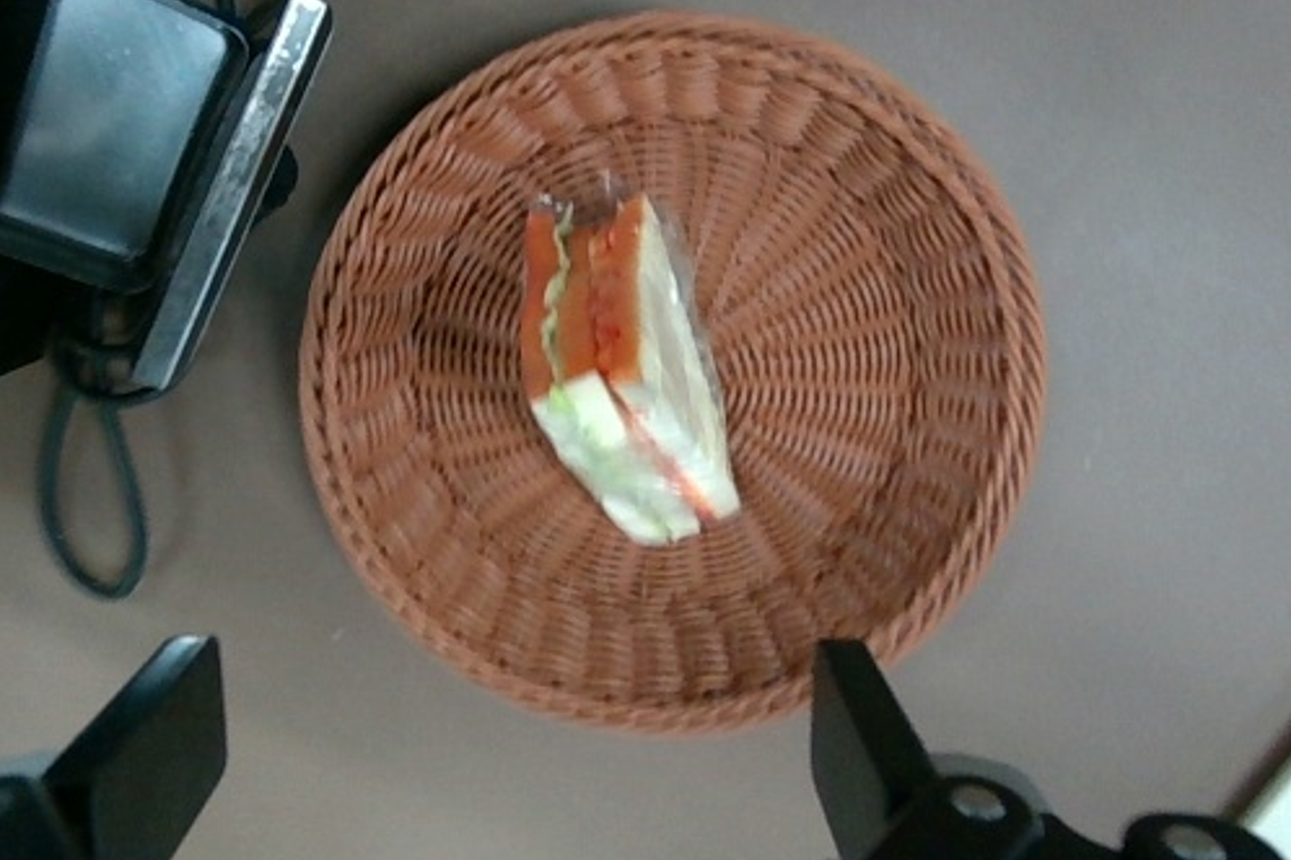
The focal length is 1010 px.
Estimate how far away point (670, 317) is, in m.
0.37
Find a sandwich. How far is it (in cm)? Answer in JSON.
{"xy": [620, 369], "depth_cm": 31.5}
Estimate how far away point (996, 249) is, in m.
0.38
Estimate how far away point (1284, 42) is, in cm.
42.1
